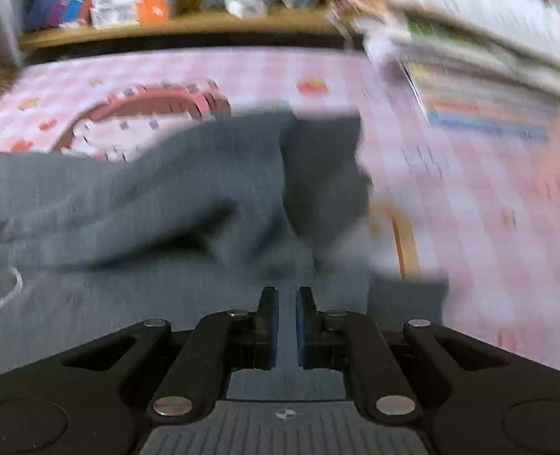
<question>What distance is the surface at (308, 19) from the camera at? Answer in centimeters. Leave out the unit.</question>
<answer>52.1</answer>
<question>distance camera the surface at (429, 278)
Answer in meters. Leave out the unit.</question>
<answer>0.244</answer>
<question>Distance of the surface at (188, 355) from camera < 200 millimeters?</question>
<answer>Yes</answer>
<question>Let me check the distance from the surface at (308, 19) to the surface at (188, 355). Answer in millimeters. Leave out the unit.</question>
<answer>570</answer>
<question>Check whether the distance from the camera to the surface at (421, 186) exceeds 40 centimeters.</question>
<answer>No</answer>
